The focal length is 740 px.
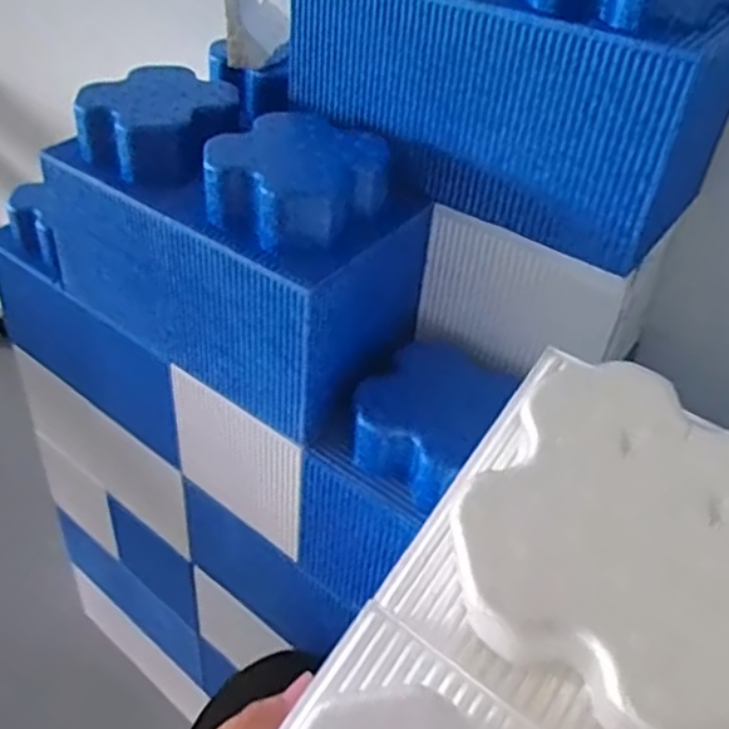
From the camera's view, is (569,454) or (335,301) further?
(335,301)

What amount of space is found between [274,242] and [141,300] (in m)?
0.179

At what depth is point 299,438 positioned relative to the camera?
0.574 meters

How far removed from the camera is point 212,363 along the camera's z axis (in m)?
0.595

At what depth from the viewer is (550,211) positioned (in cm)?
52.2

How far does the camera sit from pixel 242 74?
2.127ft

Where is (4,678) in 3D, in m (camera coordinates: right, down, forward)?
(-0.649, 0.559, 1.337)

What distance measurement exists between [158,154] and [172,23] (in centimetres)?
111.1

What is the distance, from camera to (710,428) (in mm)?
299

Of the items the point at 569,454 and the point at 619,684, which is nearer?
the point at 619,684

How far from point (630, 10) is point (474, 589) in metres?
0.348

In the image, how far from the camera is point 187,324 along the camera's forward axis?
0.593 m

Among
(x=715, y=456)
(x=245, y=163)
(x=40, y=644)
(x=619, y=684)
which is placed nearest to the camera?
(x=619, y=684)

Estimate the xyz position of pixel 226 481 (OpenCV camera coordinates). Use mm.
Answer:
(-133, 109, 710)

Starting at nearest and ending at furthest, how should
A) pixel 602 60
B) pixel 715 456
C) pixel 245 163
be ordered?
pixel 715 456 < pixel 602 60 < pixel 245 163

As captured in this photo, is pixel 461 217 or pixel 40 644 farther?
pixel 40 644

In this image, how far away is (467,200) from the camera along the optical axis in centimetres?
56.0

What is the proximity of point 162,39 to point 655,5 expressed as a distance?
132.2 centimetres

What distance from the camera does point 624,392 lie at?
1.019 ft

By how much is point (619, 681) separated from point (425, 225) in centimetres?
38.5

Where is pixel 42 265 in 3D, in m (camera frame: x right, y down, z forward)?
(-0.333, -0.102, 0.729)

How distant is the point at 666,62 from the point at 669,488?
269mm

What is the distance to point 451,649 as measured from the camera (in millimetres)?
317
